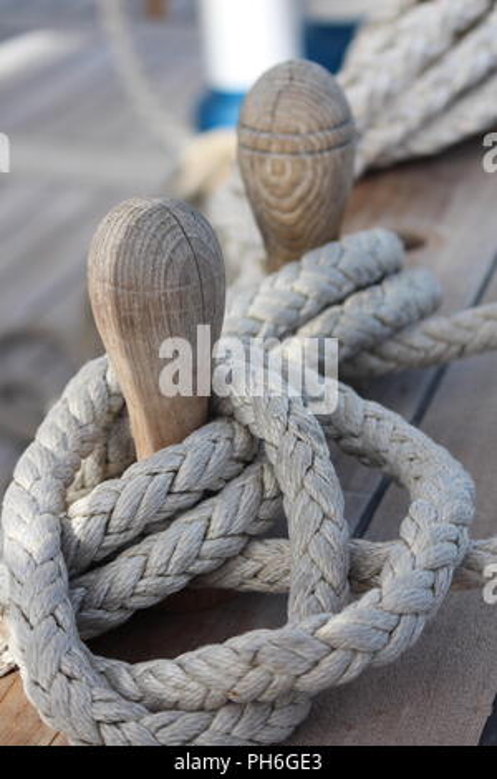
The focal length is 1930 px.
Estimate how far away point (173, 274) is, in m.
0.817
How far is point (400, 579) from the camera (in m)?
0.801
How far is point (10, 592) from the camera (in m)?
0.801
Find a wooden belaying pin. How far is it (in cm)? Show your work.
Pixel: (158, 309)
Opposite edges: (151, 199), (168, 445)
Size in pixels = √((168 - 151)² + (445 - 199)²) = 247 px
Physical size ≈ 10.5 cm
Depth = focal length · physical size / size in pixels = 1930 · 10.5 / 247 = 82.0 cm
